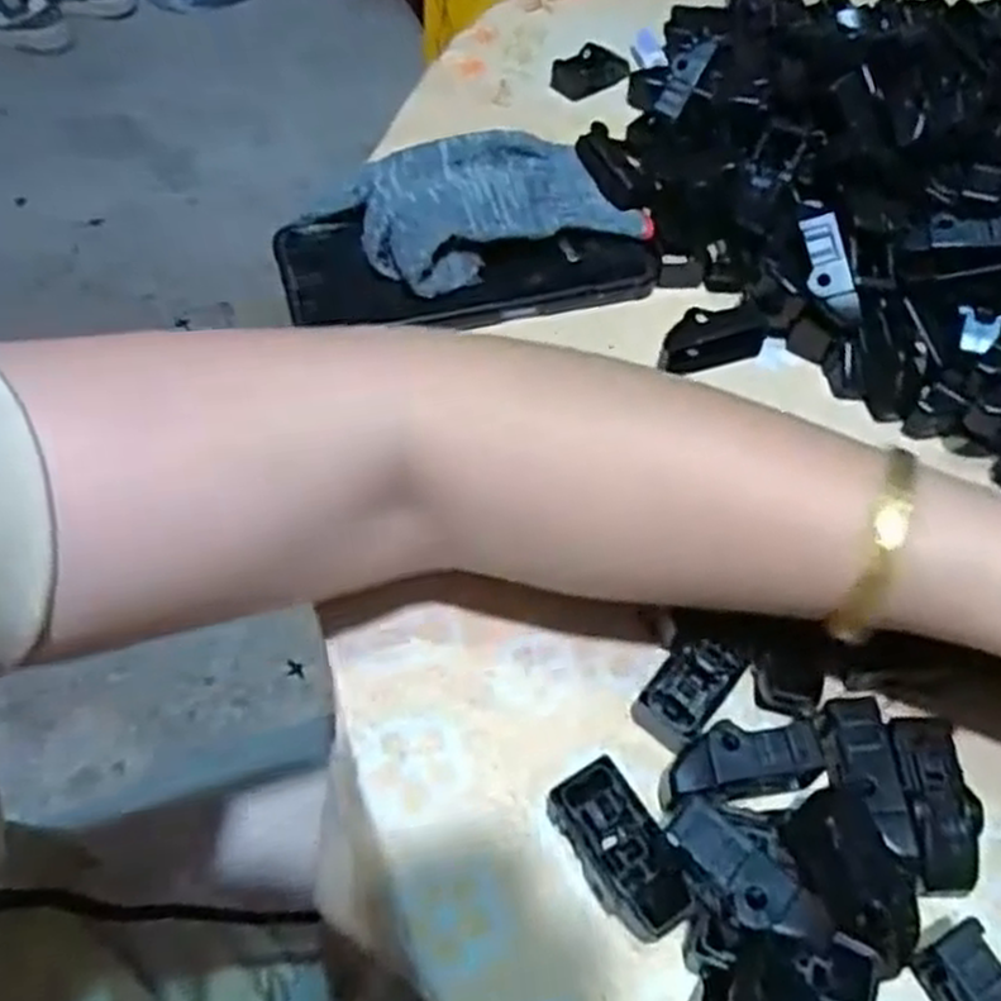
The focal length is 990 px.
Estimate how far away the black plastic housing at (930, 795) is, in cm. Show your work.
Edge pixels: (925, 717), (960, 895)
Actual span ≈ 5.6 cm
Span in pixels = √((960 − 925)² + (895 − 717)²) = 181 px
Distance from the camera = focal length × actual span ÷ span in pixels = 990 × 5.6 ÷ 181 = 30.6 cm
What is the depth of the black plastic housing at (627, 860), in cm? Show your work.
Edge pixels: (572, 774), (668, 933)
Actual span ≈ 5.4 cm
Span in pixels = √((668 − 572)² + (933 − 774)²) = 186 px
Distance from the camera = focal length × actual span ÷ span in pixels = 990 × 5.4 ÷ 186 = 28.7 cm
